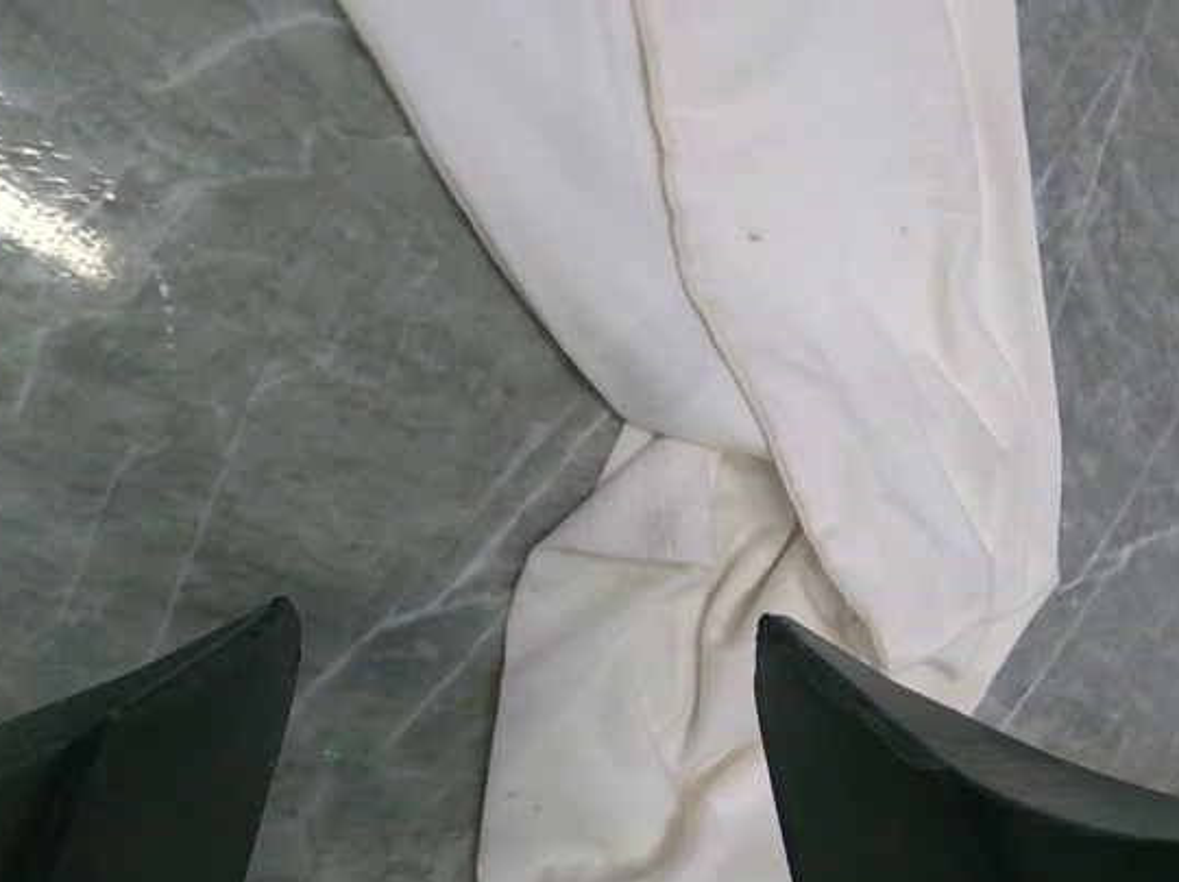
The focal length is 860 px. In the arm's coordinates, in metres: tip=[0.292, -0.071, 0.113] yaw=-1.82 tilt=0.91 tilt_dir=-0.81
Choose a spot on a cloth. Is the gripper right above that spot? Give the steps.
Cloth: at (757, 205)
Where the gripper would land: (326, 544)
Gap right in the image ≈ 0.152 m
Gap up in the image ≈ 0.107 m
Image right, in the arm's axes = (cos(yaw), sin(yaw)) = (cos(-1.82), sin(-1.82)) = (-0.247, -0.969)
Image up, in the arm's axes = (-sin(yaw), cos(yaw)) = (0.969, -0.247)
Move = gap right * image right + gap up * image up = 0.152 * (-0.247, -0.969) + 0.107 * (0.969, -0.247) = (0.066, -0.174) m
Goal = tip + move = (0.292, -0.071) + (0.066, -0.174) = (0.358, -0.245) m
Length of the move = sqrt(0.066^2 + (-0.174)^2) = 0.186 m
Lined up (within 0.02 m)? 0.186 >= 0.02, so no
